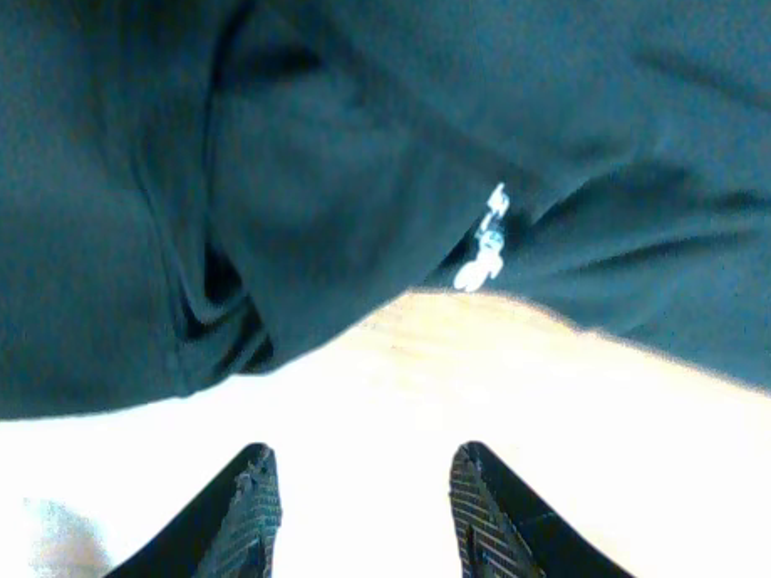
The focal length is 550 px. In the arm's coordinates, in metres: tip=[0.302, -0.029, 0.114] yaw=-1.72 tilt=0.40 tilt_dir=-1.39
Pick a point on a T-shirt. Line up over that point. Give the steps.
T-shirt: at (225, 153)
Where the gripper would land: (248, 281)
Error right in the image ≈ -0.003 m
Error up in the image ≈ 0.042 m
Image right, in the arm's axes = (cos(yaw), sin(yaw)) = (cos(-1.72), sin(-1.72)) = (-0.149, -0.989)
Image up, in the arm's axes = (-sin(yaw), cos(yaw)) = (0.989, -0.149)
Move = error right × image right + error up × image up = -0.003 × (-0.149, -0.989) + 0.042 × (0.989, -0.149) = (0.042, -0.003) m
Goal = tip + move = (0.302, -0.029) + (0.042, -0.003) = (0.344, -0.032) m
Length of the move = √(0.042² + (-0.003)²) = 0.042 m
Lined up already (within 0.02 m)? 0.042 ≥ 0.02, so no
